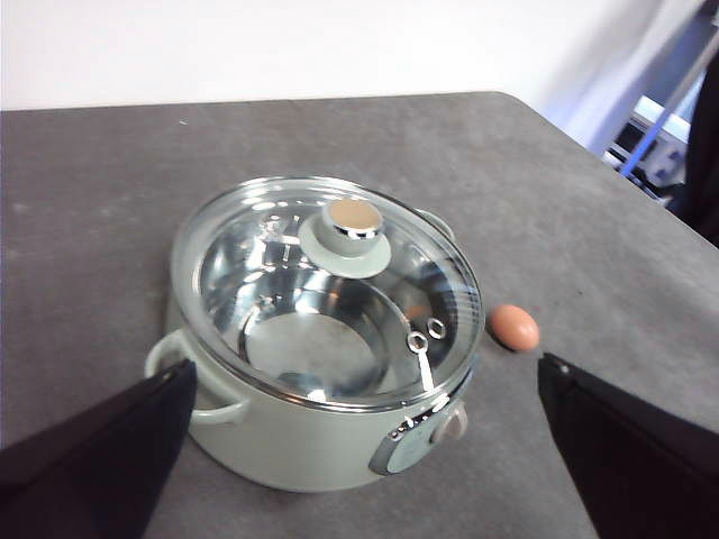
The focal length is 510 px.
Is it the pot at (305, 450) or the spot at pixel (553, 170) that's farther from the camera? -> The spot at pixel (553, 170).
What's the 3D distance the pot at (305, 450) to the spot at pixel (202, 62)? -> Around 25.1 in.
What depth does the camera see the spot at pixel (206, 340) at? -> Around 12.4 in.
